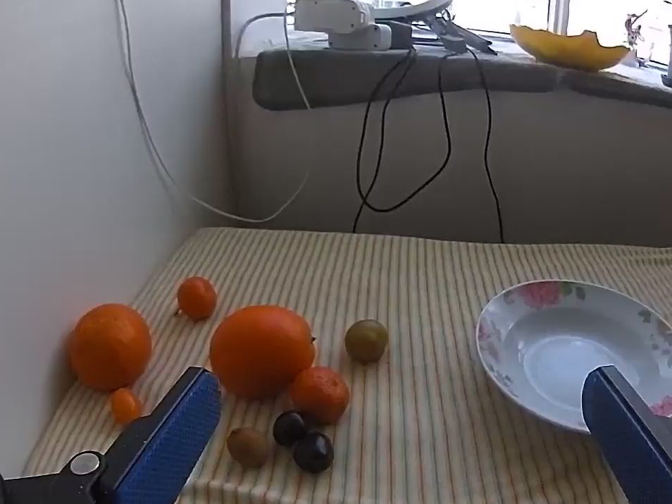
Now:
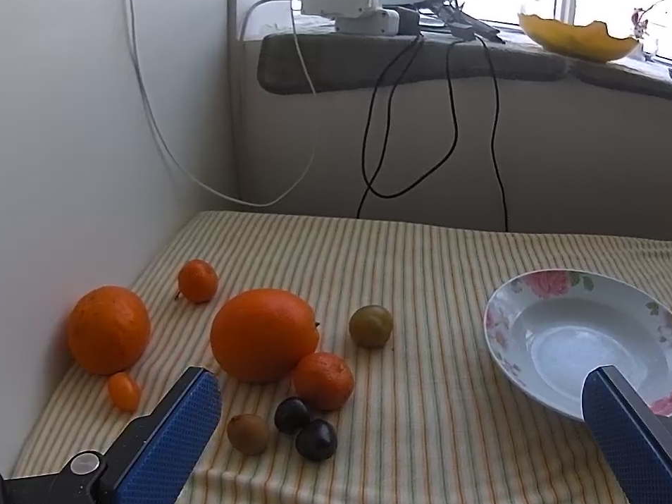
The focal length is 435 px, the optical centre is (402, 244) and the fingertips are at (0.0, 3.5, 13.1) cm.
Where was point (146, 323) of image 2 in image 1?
[147, 340]
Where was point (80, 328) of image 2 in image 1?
[83, 345]
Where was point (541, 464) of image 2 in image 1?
[533, 473]
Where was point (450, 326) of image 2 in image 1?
[444, 338]
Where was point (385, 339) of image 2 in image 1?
[380, 353]
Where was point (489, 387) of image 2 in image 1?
[482, 398]
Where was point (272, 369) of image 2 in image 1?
[269, 383]
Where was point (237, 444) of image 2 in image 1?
[237, 457]
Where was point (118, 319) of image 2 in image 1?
[120, 336]
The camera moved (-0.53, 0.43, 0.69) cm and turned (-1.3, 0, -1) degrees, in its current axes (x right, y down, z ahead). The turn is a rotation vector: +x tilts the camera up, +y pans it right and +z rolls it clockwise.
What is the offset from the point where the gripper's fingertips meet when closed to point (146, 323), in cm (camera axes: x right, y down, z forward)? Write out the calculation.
Same point in image 1: (147, 340)
Lens distortion: too large to triangulate
Estimated depth ≈ 28.4 cm
Right of the camera ≈ -19.4 cm
Down from the camera ≈ 6.0 cm
From the fingertips = (right, down, depth) − fingertips = (-19.4, 6.0, 28.4) − (0.0, 3.5, 13.1) = (-19.4, 2.5, 15.3) cm
Would closing now pinch that exact spot? no
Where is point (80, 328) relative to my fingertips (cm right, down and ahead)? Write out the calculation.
Same point in image 1: (83, 345)
Lens distortion: too large to triangulate
Estimated depth ≈ 24.6 cm
Right of the camera ≈ -23.3 cm
Down from the camera ≈ 6.1 cm
From the fingertips = (right, down, depth) − fingertips = (-23.3, 6.1, 24.6) − (0.0, 3.5, 13.1) = (-23.3, 2.6, 11.5) cm
Would closing now pinch that exact spot? no
